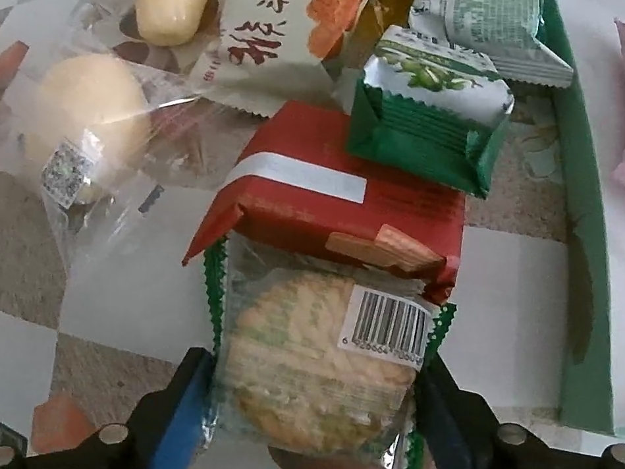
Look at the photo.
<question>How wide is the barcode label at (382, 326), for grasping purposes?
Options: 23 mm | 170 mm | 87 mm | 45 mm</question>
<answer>23 mm</answer>
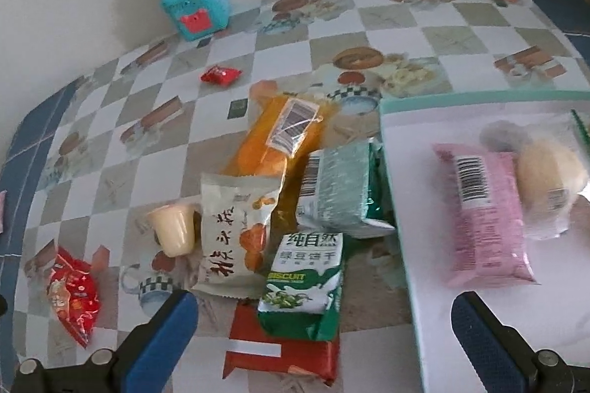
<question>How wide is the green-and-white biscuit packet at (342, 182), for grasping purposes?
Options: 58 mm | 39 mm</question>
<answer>58 mm</answer>
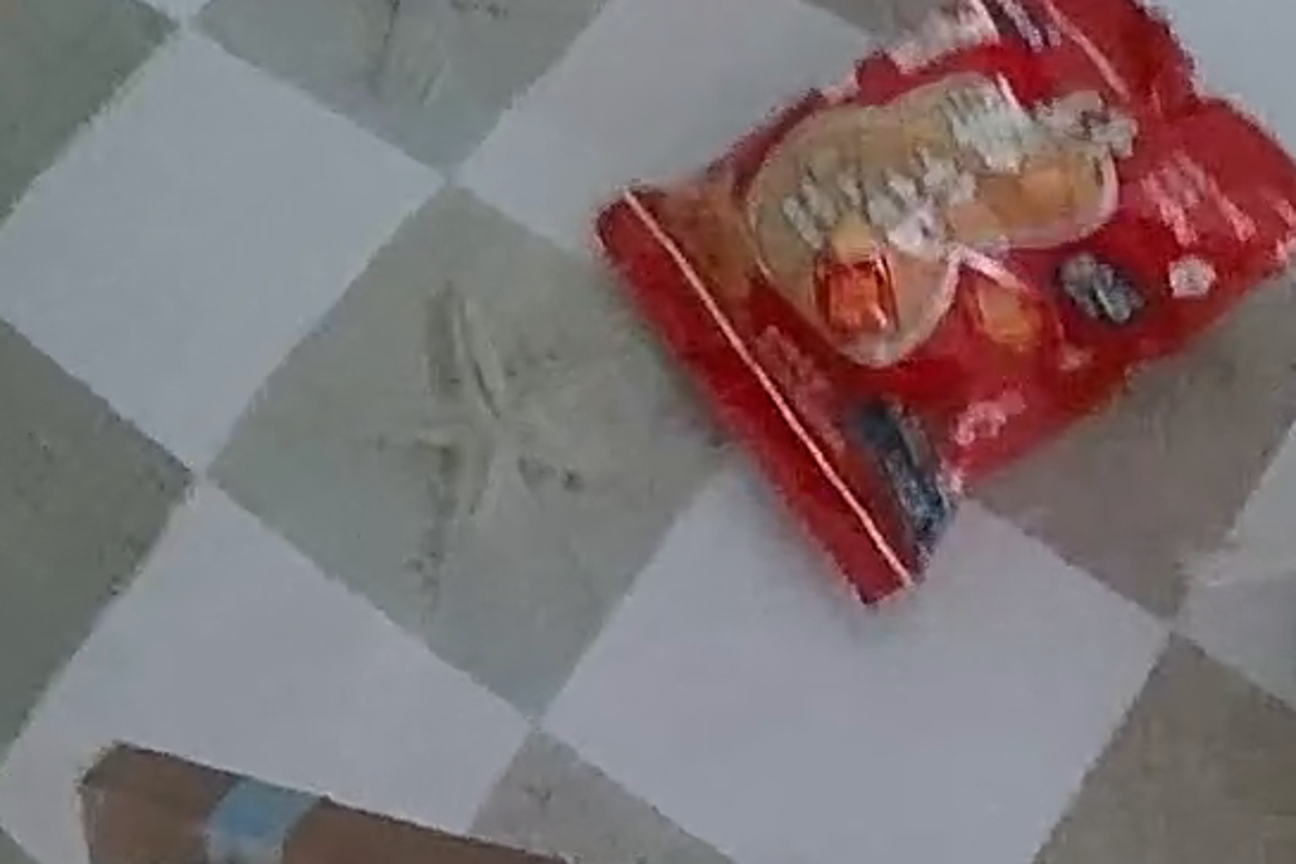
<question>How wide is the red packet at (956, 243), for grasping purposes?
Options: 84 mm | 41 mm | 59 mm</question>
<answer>84 mm</answer>
